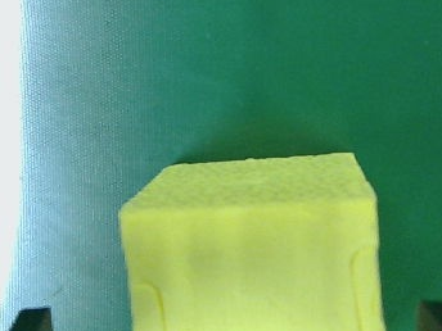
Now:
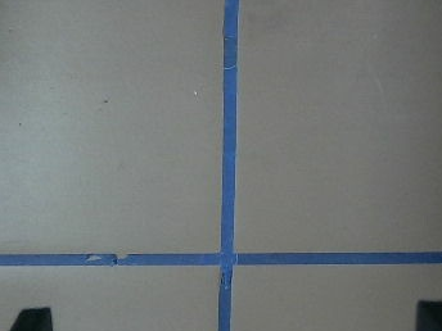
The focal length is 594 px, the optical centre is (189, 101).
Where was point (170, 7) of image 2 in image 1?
out of view
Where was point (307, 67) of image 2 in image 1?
out of view
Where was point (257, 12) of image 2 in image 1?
out of view
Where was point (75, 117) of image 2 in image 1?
out of view
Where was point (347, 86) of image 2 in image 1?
out of view
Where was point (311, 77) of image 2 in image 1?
out of view
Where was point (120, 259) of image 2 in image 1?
out of view
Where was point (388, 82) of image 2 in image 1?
out of view
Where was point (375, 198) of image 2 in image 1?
out of view
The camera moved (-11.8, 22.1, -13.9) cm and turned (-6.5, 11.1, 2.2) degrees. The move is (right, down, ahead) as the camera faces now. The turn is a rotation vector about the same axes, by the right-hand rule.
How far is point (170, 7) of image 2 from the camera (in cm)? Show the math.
Same point in image 1: out of view, so can't triangulate
Estimated depth ≈ 43.8 cm
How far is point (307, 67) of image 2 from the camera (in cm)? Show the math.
Same point in image 1: out of view, so can't triangulate
Estimated depth ≈ 45.0 cm
